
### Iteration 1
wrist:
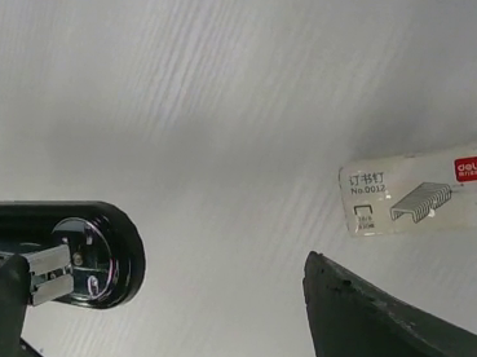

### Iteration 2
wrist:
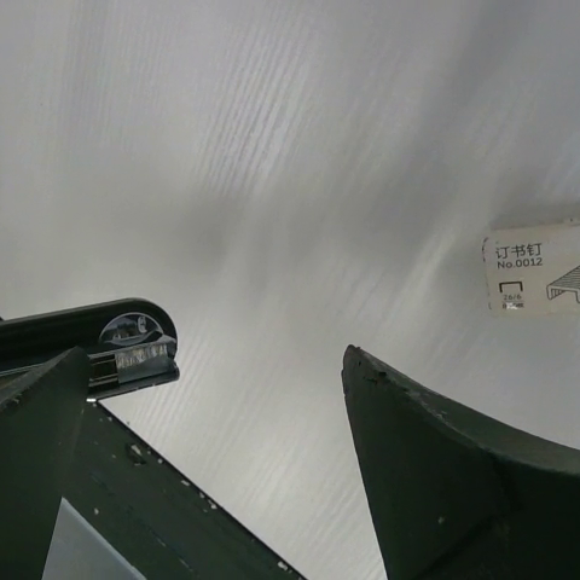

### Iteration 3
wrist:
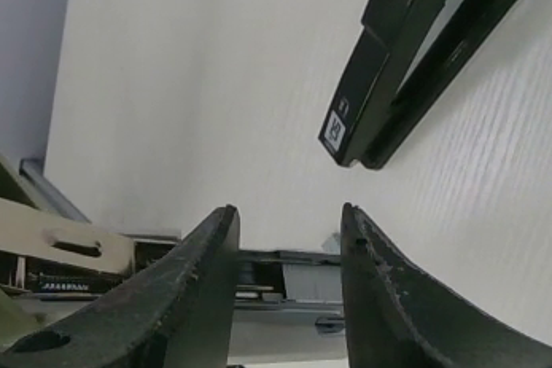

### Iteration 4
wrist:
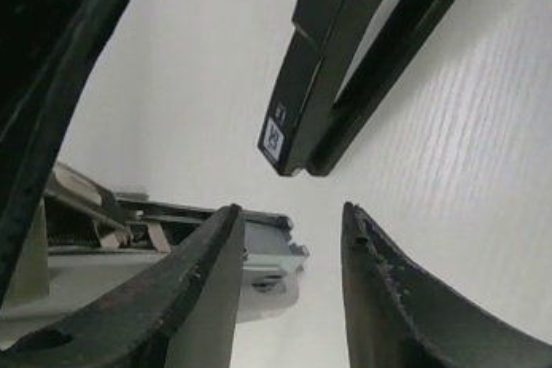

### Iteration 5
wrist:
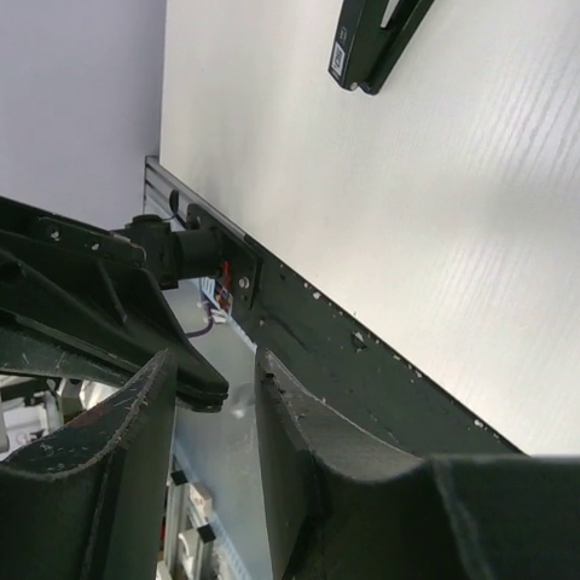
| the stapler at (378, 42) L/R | right |
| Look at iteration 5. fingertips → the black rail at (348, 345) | 30.0 cm |
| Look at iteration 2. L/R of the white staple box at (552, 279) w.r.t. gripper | right |
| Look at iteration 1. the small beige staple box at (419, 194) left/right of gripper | right |
